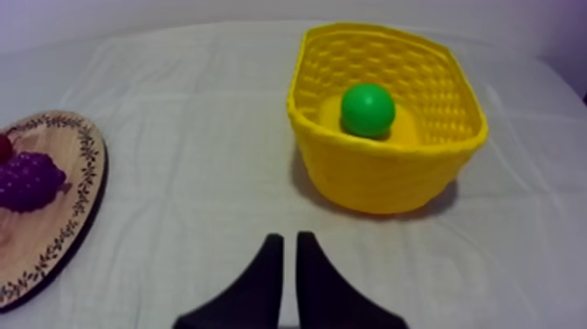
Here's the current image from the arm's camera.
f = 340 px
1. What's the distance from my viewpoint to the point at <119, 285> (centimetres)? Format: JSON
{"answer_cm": 25.1}
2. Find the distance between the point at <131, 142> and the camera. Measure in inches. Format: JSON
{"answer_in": 14.5}
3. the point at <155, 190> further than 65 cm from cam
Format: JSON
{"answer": false}
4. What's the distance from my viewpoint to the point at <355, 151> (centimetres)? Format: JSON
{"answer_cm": 24.5}
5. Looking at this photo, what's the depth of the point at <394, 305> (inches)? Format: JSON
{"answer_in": 10.2}
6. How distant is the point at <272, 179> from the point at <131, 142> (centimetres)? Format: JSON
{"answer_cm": 18.0}
